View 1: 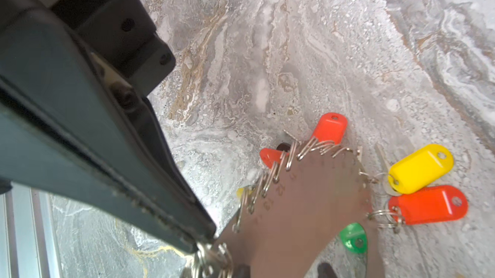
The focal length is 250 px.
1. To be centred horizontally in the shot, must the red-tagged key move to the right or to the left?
left
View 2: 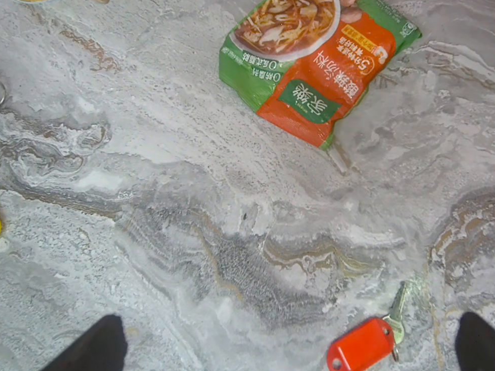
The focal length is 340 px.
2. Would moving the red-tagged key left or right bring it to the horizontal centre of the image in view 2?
left
